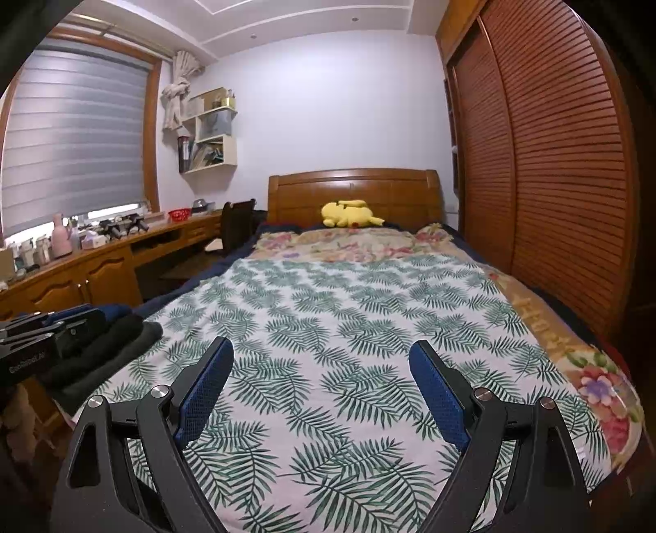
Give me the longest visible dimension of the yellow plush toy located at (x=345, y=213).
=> 37.7 cm
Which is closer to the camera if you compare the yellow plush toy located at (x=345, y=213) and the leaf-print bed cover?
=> the leaf-print bed cover
